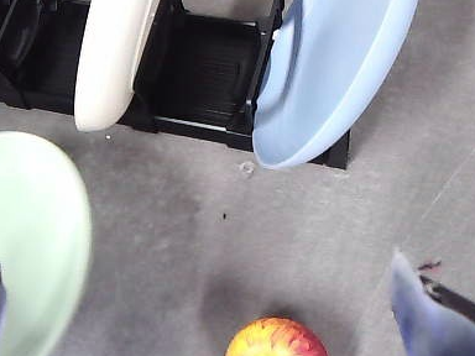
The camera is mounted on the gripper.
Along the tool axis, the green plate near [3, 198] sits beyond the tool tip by 301 millimeters.
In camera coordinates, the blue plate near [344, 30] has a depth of 403 millimeters.
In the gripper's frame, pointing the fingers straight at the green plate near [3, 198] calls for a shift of 162 millimeters left and 113 millimeters down.
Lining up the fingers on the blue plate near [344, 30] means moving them 102 millimeters right and 22 millimeters up.
